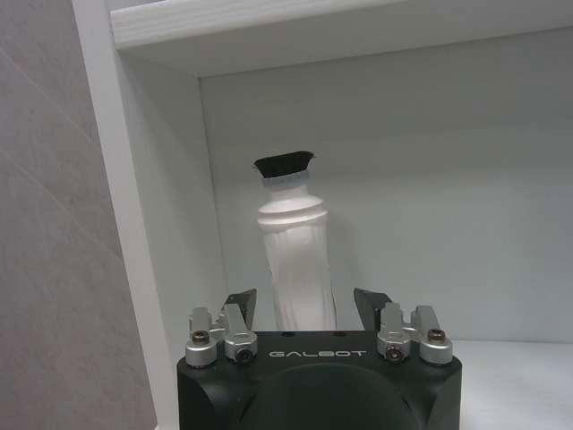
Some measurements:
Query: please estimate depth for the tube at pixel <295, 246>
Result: 17.9 cm
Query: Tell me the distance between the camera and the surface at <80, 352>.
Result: 34.2 cm
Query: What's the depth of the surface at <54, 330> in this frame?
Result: 34.2 cm
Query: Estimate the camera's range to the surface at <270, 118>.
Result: 24.1 cm
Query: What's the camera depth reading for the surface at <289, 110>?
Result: 23.8 cm
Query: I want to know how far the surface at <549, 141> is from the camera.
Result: 21.3 cm
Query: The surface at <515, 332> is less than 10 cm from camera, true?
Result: no
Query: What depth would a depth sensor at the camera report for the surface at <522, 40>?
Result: 20.5 cm
